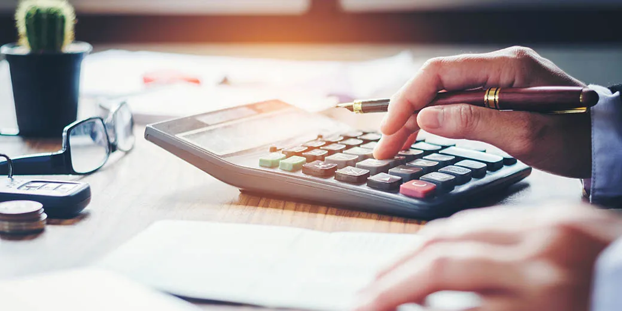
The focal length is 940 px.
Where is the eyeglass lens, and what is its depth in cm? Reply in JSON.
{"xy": [88, 146], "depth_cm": 58.9}
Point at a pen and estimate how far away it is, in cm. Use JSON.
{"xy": [502, 99], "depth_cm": 49.0}
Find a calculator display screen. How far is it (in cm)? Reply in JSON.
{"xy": [254, 131], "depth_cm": 55.5}
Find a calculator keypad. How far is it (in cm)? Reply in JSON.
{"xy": [392, 173], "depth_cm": 47.9}
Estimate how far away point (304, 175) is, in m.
0.48
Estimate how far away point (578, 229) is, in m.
0.36
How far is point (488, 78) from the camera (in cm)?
51.5
